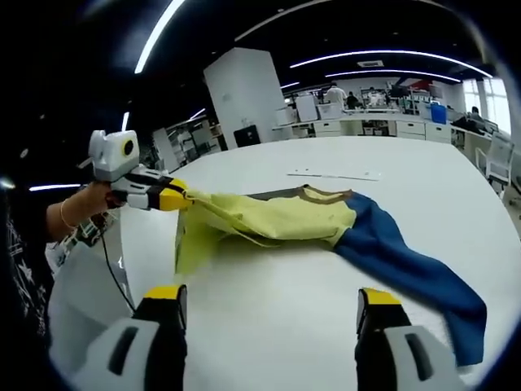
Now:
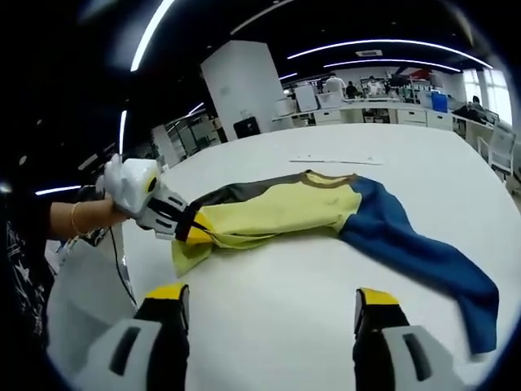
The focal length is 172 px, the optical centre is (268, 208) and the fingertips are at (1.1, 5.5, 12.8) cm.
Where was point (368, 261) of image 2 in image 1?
[361, 276]
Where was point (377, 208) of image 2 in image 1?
[370, 225]
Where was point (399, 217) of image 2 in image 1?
[392, 233]
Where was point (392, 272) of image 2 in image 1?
[384, 287]
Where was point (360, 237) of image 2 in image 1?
[354, 252]
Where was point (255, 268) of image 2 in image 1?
[253, 278]
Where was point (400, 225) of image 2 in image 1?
[393, 241]
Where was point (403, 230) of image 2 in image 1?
[395, 246]
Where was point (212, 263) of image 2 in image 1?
[211, 271]
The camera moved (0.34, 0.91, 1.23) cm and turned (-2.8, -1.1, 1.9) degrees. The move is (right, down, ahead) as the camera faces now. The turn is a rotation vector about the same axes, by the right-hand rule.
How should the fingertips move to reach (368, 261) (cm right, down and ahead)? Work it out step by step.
In image 1: (361, 276)
Lens distortion: too large to triangulate
Estimated depth ≈ 18.3 cm
Right of the camera ≈ 12.6 cm
Down from the camera ≈ 6.7 cm
From the fingertips = (right, down, depth) − fingertips = (12.6, 6.7, 18.3) − (1.1, 5.5, 12.8) = (11.5, 1.2, 5.5) cm
Would closing now pinch that exact spot? no
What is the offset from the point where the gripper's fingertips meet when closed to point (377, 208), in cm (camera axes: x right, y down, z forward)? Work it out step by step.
In image 1: (370, 225)
Lens distortion: too large to triangulate
Estimated depth ≈ 22.5 cm
Right of the camera ≈ 16.6 cm
Down from the camera ≈ 0.0 cm
From the fingertips = (right, down, depth) − fingertips = (16.6, 0.0, 22.5) − (1.1, 5.5, 12.8) = (15.5, -5.5, 9.7) cm
Would closing now pinch that exact spot? no
